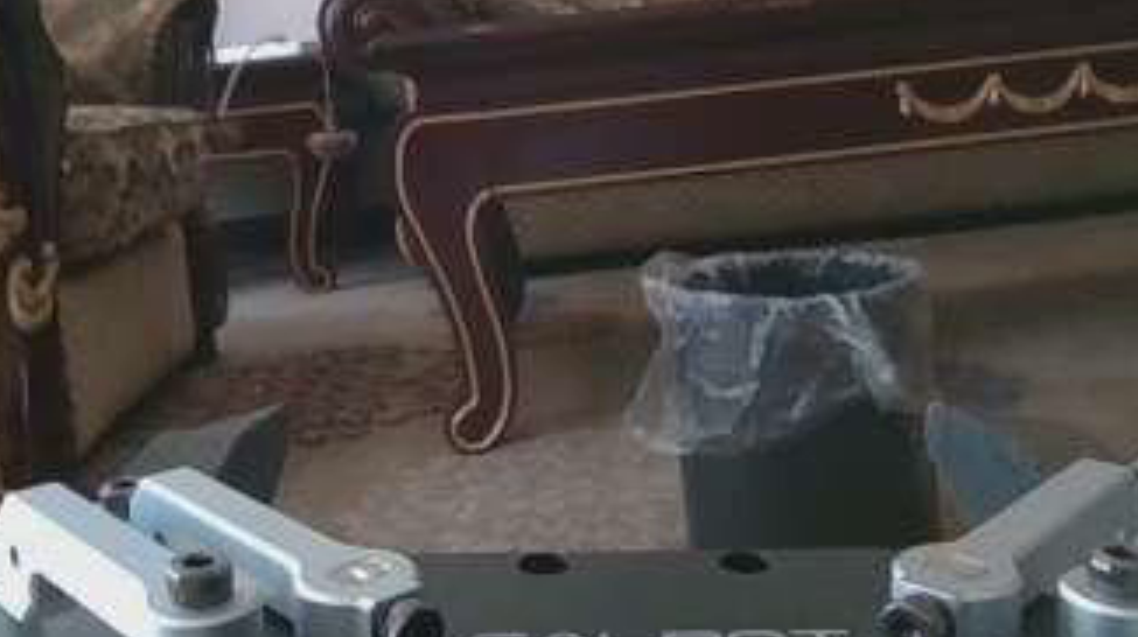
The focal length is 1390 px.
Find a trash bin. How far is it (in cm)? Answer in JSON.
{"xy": [789, 379], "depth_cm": 108.6}
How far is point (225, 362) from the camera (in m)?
2.324
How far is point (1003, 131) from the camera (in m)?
1.672
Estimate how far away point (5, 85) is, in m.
1.473
